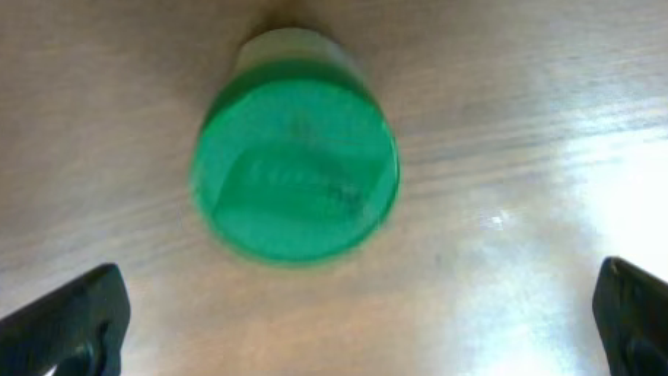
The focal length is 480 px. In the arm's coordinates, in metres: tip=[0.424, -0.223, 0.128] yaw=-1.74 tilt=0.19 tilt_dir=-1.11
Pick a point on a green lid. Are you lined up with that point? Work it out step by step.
Green lid: at (296, 156)
Going straight down, the gripper lands at: (335, 177)
Offset right in the image ≈ -0.011 m
Offset up in the image ≈ 0.007 m
Image right, in the arm's axes = (cos(yaw), sin(yaw)) = (cos(-1.74), sin(-1.74)) = (-0.168, -0.986)
Image up, in the arm's axes = (-sin(yaw), cos(yaw)) = (0.986, -0.168)
Move = offset right × image right + offset up × image up = -0.011 × (-0.168, -0.986) + 0.007 × (0.986, -0.168) = (0.009, 0.010) m
New position = tip + move = (0.424, -0.223) + (0.009, 0.010) = (0.433, -0.213) m
Length of the move = √(0.009² + 0.010²) = 0.013 m
Lined up (within 0.02 m)? 0.013 < 0.02, so yes
